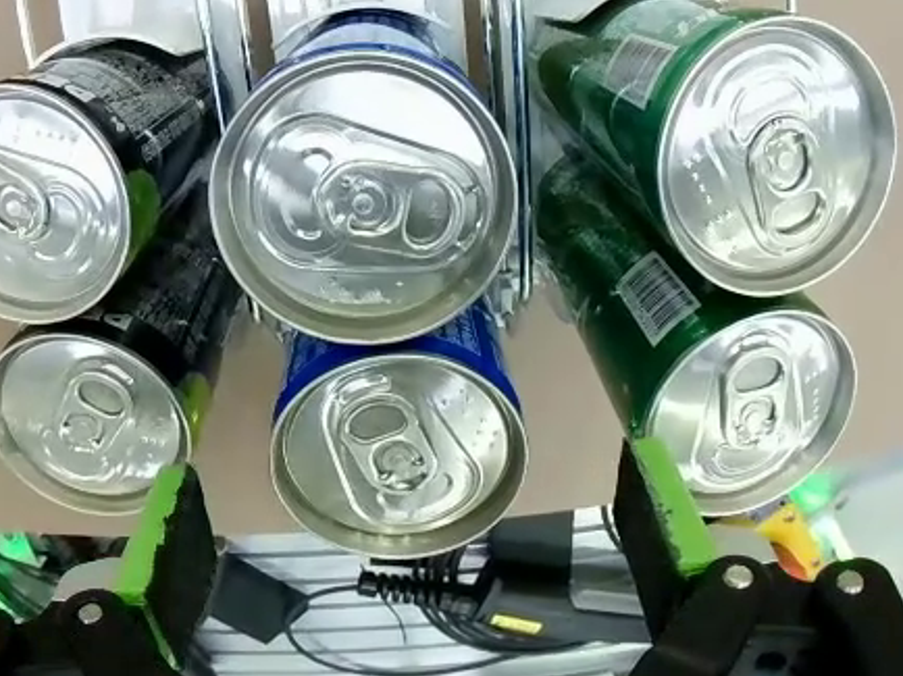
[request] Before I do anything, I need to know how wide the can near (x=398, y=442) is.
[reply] About 0.049m
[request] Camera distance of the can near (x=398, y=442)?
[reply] About 0.141m
